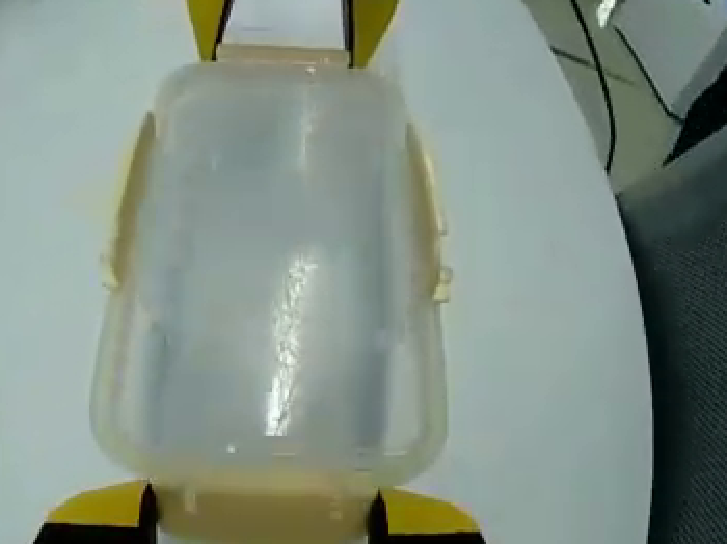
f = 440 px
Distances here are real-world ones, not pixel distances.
The segment joining the spot at (285, 522) and the spot at (505, 515) has a length of 145 millimeters.
Between the spot at (505, 515) and the spot at (198, 3), the one that comes first in depth is the spot at (198, 3).
The scene depth at the spot at (518, 532) is 192 millimeters.
